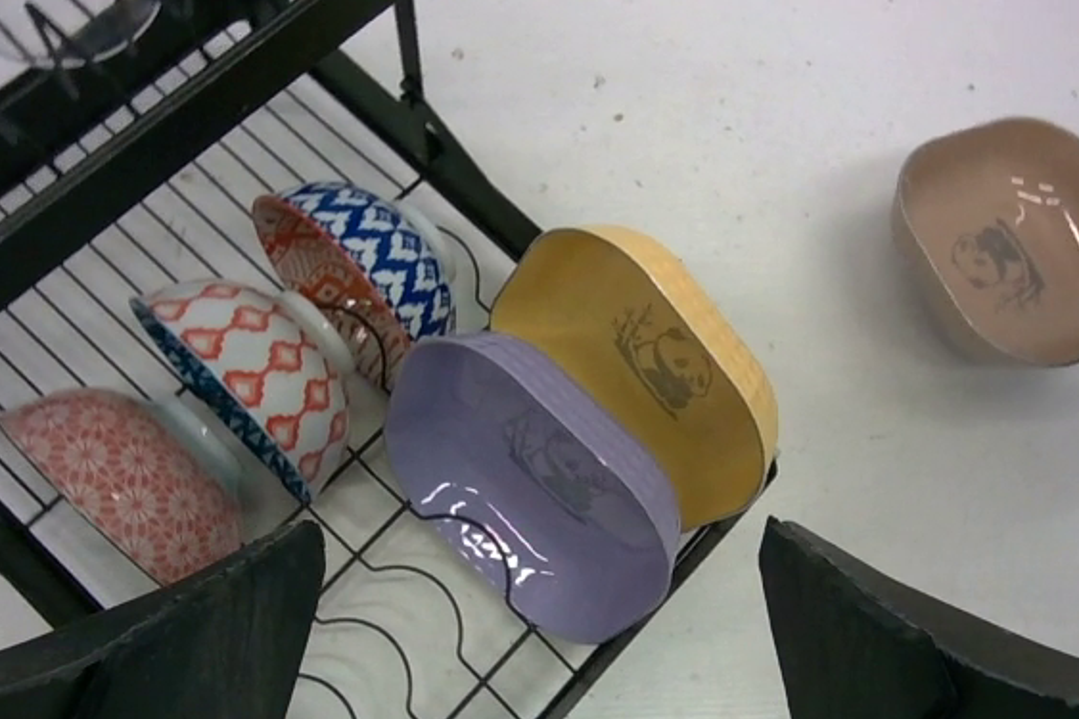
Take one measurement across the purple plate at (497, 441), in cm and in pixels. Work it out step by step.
True span ≈ 14.2 cm
Edges: (406, 359), (656, 604)
Span in pixels = √((656 - 406)² + (604 - 359)²) = 350 px
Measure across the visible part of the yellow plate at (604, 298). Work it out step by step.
True span ≈ 13.9 cm
Edges: (534, 241), (764, 480)
Span in pixels = √((764 - 534)² + (480 - 241)²) = 332 px
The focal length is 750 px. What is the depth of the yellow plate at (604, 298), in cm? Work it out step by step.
Distance from the camera = focal length × true span / span in pixels = 750 × 13.9 / 332 = 31.4 cm
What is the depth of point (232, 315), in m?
0.30
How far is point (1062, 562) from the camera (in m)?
0.44
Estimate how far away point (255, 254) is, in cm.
41.7
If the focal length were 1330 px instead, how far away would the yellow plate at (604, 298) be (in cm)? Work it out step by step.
Distance from the camera = focal length × true span / span in pixels = 1330 × 13.9 / 332 = 55.7 cm
